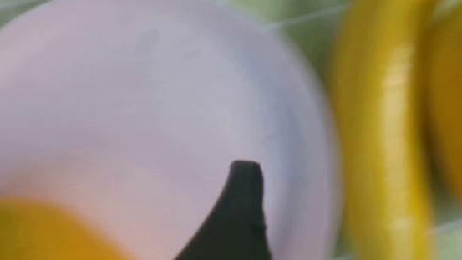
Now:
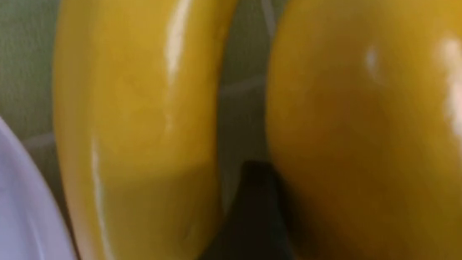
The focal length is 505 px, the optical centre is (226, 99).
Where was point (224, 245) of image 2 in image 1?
on the gripper
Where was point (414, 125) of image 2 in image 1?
out of view
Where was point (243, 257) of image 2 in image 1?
on the gripper
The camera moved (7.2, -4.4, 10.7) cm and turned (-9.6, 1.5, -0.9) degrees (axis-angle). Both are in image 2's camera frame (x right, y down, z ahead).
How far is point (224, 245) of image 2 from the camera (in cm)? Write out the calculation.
Same point in image 1: it moves with the camera, so can't triangulate
Depth by eye ≈ 7.9 cm
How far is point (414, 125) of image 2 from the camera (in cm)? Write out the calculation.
Same point in image 1: out of view, so can't triangulate
Depth by eye ≈ 8.2 cm
